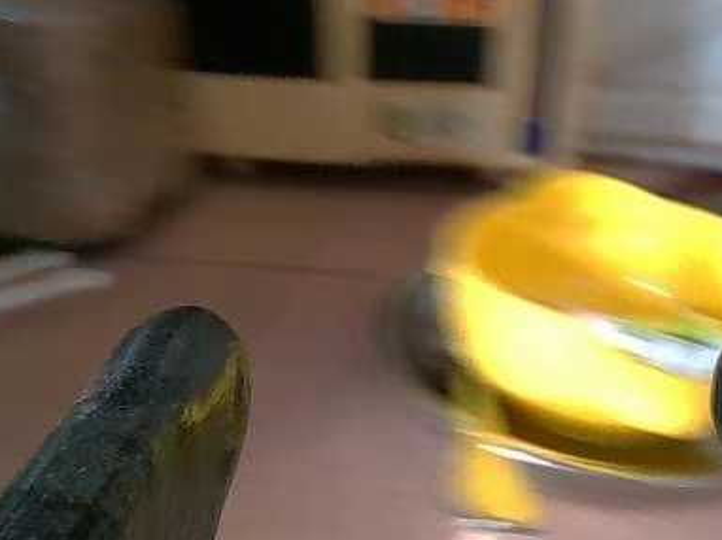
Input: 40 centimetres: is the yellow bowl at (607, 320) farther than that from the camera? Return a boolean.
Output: False
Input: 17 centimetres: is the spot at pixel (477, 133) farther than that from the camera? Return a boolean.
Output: True
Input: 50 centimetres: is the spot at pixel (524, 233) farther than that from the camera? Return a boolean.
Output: False
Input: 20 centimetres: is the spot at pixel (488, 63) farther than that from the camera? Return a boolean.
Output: True
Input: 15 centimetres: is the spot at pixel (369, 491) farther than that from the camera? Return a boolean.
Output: True
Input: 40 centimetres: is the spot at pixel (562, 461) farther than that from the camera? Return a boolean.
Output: False
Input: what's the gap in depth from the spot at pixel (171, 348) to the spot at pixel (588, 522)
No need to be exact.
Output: I'd say 12 centimetres.
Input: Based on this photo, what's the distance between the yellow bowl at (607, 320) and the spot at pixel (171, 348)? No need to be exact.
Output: ~14 centimetres
